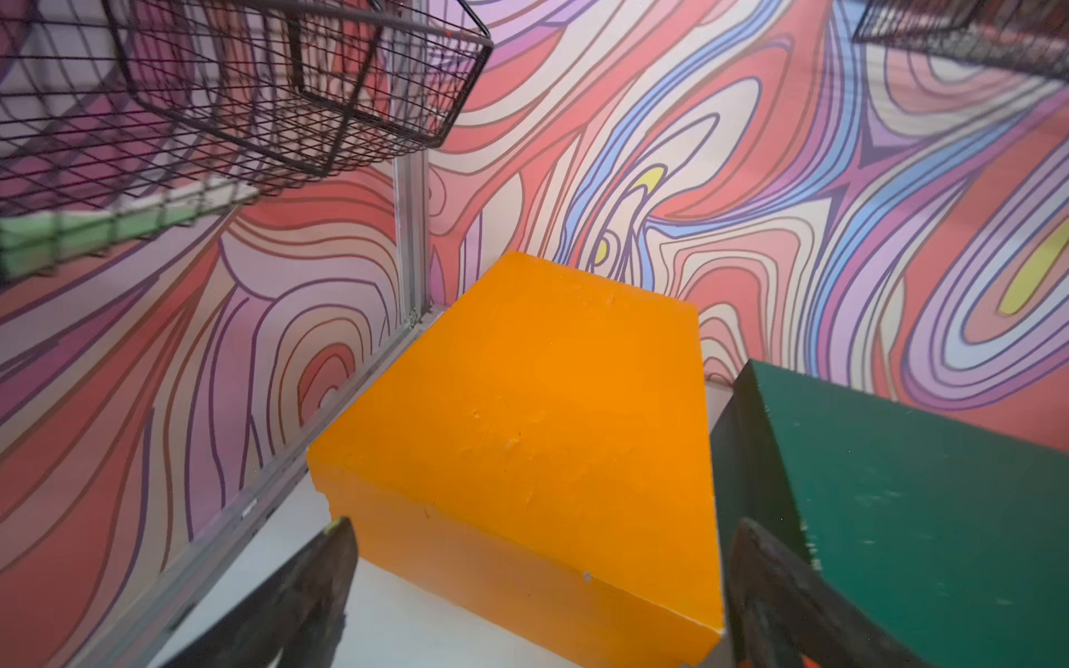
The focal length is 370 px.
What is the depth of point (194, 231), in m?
0.26
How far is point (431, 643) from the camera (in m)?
0.26
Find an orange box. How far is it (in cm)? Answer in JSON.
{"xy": [514, 469], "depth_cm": 23.9}
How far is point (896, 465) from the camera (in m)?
0.29
